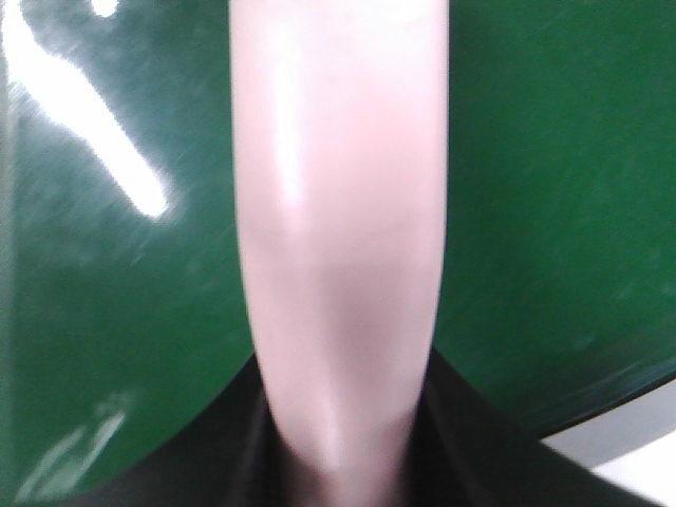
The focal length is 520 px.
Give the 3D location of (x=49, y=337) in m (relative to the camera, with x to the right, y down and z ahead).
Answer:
(-0.133, 0.046, 0.241)

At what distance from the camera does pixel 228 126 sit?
0.636 ft

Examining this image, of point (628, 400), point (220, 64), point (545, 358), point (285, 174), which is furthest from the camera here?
point (545, 358)

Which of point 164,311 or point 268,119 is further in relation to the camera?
point 164,311

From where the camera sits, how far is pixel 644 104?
183 millimetres

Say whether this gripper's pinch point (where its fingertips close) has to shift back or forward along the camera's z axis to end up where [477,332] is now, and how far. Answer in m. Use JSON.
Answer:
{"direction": "forward", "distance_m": 0.093}

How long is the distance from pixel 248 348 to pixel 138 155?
0.101 m

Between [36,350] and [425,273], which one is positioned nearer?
[425,273]

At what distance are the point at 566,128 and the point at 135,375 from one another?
8.32 inches

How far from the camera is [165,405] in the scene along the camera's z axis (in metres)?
0.248

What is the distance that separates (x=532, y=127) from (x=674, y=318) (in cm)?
10.9

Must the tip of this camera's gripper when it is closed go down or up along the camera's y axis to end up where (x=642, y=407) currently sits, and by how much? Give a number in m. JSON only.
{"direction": "down", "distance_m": 0.027}

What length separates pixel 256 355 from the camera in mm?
100

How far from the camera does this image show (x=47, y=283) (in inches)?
9.41

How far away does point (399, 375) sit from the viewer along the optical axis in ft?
0.336

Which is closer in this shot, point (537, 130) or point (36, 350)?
point (537, 130)

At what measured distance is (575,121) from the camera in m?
0.181

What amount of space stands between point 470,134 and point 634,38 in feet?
0.216

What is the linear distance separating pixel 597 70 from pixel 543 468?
0.157 m

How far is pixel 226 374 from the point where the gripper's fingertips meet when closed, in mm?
142

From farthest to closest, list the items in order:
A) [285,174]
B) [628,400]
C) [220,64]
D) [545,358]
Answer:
[545,358] → [220,64] → [628,400] → [285,174]

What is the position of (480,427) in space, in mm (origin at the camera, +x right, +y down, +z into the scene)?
(21, 28, 78)

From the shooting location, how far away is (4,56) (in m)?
0.230

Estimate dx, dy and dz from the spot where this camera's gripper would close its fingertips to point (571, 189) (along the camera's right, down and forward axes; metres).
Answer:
(0.081, -0.046, 0.062)

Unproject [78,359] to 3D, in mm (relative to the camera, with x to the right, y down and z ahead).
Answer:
(-120, 57, 243)

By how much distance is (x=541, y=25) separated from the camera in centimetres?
18.3
